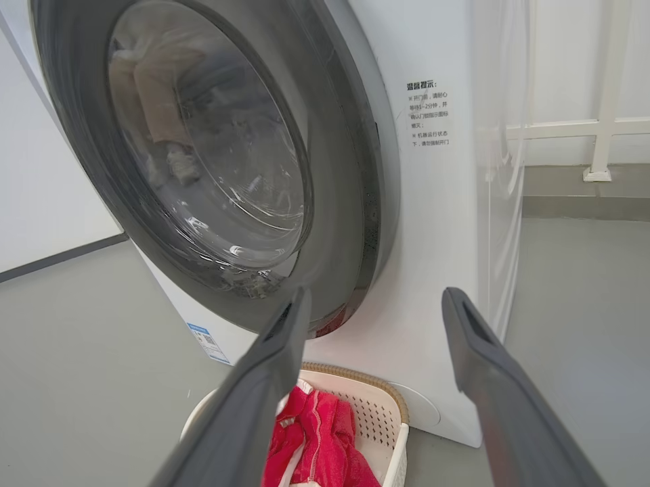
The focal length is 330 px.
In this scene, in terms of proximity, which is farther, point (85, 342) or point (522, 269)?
point (85, 342)

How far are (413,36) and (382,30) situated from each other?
0.025 metres

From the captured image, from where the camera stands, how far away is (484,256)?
1.048 feet

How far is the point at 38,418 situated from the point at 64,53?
2.885 ft

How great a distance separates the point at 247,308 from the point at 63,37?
1.209 feet

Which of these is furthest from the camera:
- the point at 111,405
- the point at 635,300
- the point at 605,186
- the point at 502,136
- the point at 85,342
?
the point at 85,342

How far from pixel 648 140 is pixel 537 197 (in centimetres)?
45.3

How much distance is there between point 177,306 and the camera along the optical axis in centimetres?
72.6

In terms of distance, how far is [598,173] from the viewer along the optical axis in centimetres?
99.2

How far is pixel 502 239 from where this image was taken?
437mm

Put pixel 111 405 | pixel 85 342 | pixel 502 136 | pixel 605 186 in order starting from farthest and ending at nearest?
pixel 85 342 > pixel 605 186 > pixel 111 405 > pixel 502 136

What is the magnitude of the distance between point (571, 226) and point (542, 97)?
0.463 metres

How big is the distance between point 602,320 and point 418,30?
0.714 metres

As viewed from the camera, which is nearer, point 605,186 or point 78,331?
point 605,186

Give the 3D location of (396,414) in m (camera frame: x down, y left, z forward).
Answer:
(0.250, -0.102, 0.454)

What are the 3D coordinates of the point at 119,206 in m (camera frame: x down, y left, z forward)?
(-0.053, 0.305, 0.534)

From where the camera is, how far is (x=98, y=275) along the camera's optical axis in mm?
1553

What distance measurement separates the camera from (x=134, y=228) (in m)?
0.546

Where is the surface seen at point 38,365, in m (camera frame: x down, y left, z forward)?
(0.370, 0.862, 1.045)

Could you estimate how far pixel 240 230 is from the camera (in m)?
0.528

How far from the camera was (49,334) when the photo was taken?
1.199 meters

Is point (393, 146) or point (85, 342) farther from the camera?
point (85, 342)

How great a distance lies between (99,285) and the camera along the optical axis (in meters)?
1.457
